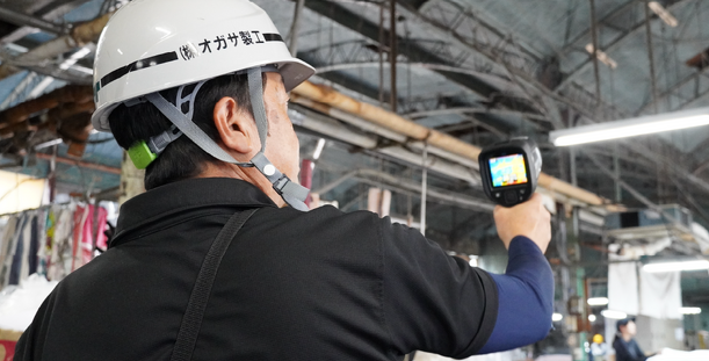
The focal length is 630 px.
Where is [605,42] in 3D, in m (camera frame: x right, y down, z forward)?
(4.54, -2.50, 11.37)

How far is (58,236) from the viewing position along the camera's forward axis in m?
6.28

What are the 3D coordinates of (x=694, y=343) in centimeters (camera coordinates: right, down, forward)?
(863, 412, 1592)

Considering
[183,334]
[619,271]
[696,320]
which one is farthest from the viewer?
[696,320]

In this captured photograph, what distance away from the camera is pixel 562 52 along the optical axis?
11139 mm

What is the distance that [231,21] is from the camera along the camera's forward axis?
1195 mm

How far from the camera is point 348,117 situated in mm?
5528

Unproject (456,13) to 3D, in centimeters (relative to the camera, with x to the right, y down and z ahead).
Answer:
(159, -259, 976)

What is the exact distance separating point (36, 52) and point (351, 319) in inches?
221

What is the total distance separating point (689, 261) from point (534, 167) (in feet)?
33.8

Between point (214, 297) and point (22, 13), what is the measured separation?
5.51 metres

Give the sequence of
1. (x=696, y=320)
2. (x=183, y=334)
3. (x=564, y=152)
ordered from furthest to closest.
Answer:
(x=696, y=320) > (x=564, y=152) > (x=183, y=334)

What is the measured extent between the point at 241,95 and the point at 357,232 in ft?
1.20

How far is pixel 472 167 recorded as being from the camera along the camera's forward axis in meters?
7.76

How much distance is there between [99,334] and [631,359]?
9.20 metres

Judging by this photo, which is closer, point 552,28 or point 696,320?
point 552,28

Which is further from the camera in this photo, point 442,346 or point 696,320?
point 696,320

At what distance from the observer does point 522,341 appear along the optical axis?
3.31 ft

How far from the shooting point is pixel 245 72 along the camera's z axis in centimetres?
115

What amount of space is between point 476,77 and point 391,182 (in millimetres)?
2694

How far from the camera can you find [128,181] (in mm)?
4269

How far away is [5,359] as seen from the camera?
229cm

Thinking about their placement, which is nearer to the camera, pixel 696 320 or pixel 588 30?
pixel 588 30
